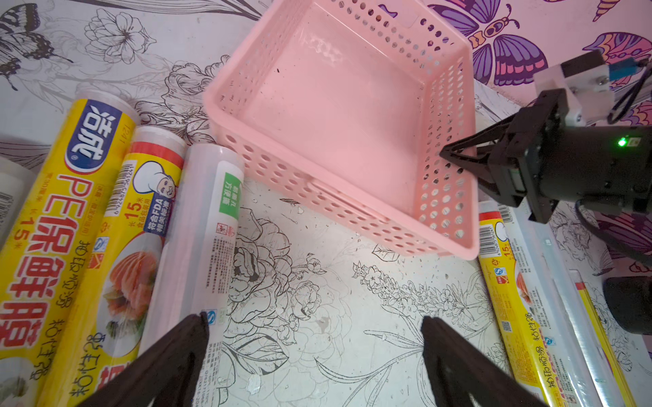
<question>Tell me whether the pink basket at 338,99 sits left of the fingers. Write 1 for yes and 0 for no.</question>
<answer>0</answer>
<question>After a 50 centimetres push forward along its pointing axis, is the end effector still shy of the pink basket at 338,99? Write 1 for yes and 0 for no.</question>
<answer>0</answer>
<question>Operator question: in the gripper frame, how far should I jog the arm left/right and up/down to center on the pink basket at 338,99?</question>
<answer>right by 3.0 centimetres and up by 6.2 centimetres</answer>
